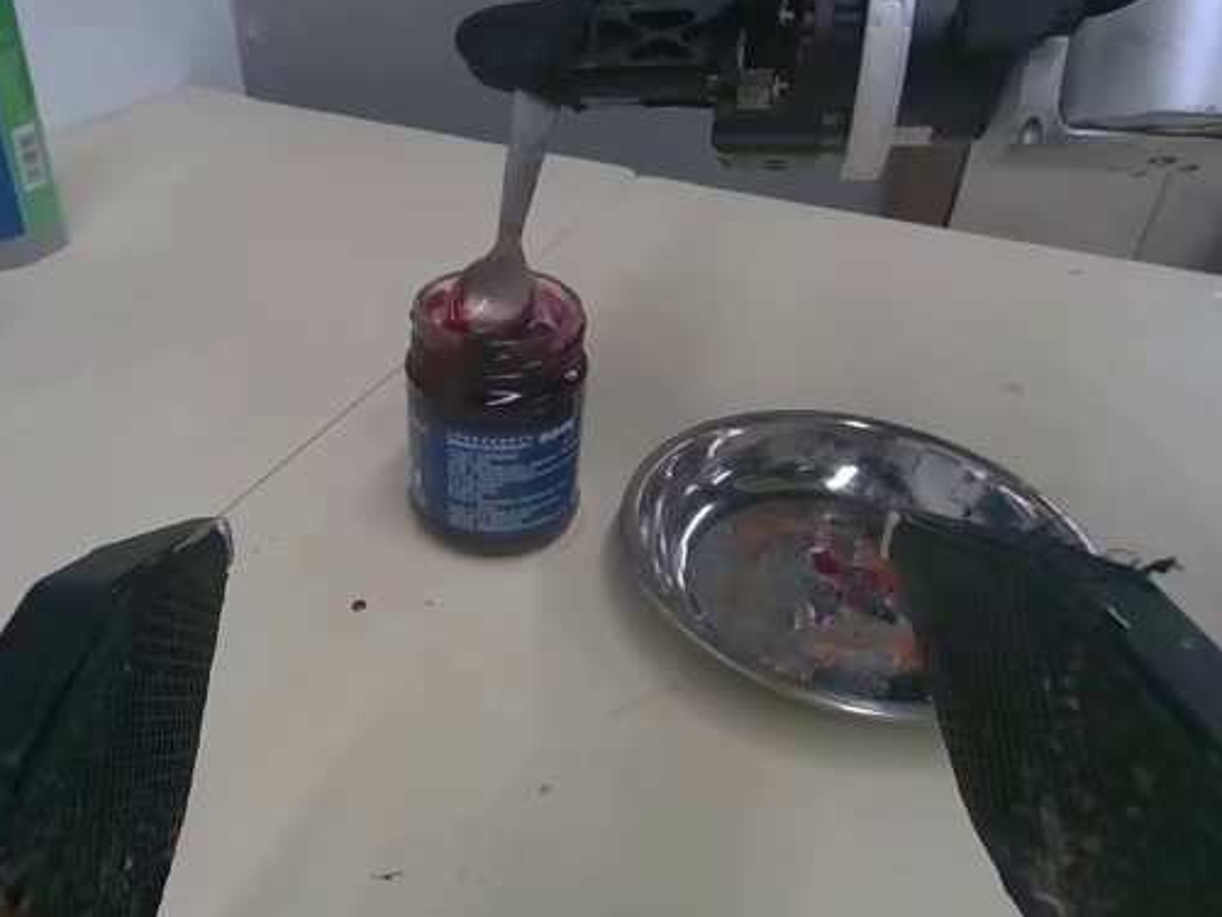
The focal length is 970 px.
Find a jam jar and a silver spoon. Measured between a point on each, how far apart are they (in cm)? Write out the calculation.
Jam jar: at (496, 401), depth ≈ 28.1 cm
Silver spoon: at (491, 298), depth ≈ 28.5 cm
Offset in the image plane ≈ 3.1 cm
Depth offset = 28.5 - 28.1 = 0.4 cm
Straight-line distance = sqrt(offset in the image plane^2 + depth offset^2) = sqrt(3.1^2 + 0.4^2) = 3.1 cm
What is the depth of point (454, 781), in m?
0.248
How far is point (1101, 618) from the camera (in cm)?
7.0
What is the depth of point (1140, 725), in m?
0.065
